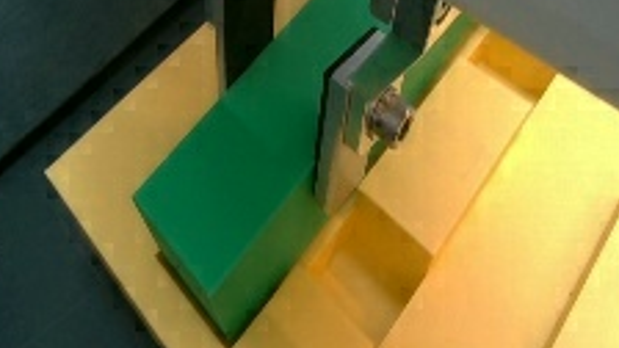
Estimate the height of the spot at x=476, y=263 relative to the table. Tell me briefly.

It's 43 mm up.

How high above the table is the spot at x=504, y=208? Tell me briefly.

Its height is 43 mm.

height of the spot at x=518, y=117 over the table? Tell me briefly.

It's 51 mm up.

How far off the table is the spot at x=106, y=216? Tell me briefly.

It's 52 mm up.

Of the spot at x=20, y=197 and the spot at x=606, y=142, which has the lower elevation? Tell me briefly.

The spot at x=20, y=197 is lower.

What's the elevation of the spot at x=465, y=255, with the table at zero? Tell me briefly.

Its height is 43 mm.

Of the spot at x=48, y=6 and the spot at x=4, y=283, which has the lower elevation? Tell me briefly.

The spot at x=4, y=283 is lower.

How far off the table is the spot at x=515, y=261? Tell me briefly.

It's 42 mm up.

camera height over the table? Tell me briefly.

The camera is at 185 mm.

